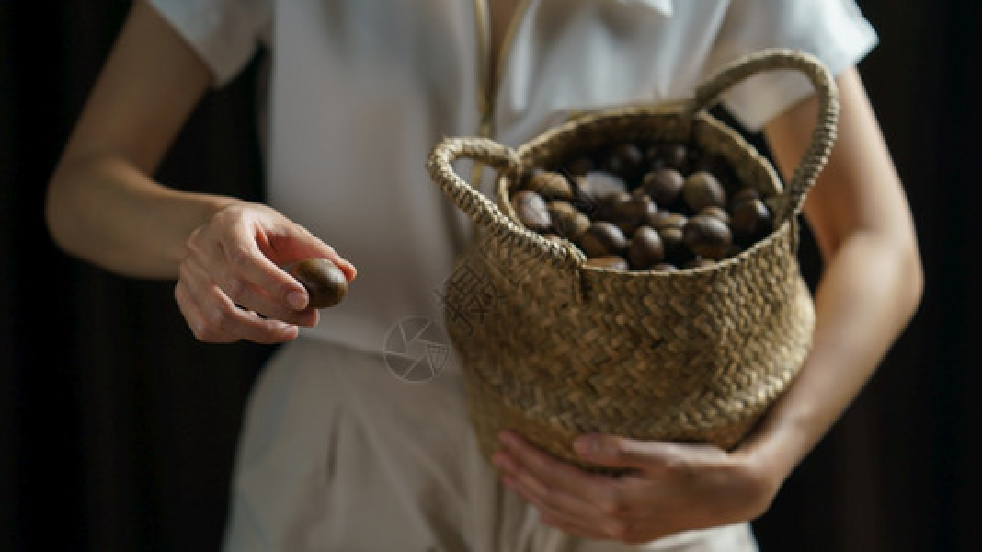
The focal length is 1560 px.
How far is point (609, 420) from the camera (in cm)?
98.6
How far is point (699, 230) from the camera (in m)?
0.961
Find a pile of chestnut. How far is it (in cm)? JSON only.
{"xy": [644, 207], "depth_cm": 97.8}
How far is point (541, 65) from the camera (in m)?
1.053
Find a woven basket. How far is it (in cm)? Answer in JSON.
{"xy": [624, 319], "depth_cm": 94.2}
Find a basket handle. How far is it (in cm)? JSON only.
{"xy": [821, 126], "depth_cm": 97.8}
